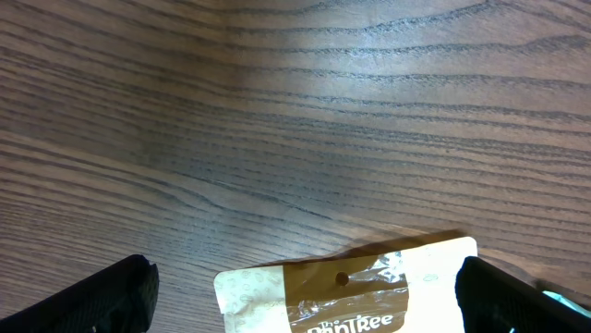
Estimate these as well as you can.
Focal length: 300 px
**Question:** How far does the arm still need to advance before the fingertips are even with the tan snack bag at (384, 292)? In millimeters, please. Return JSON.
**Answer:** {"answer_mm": 51}

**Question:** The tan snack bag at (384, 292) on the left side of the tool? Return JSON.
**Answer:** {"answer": false}

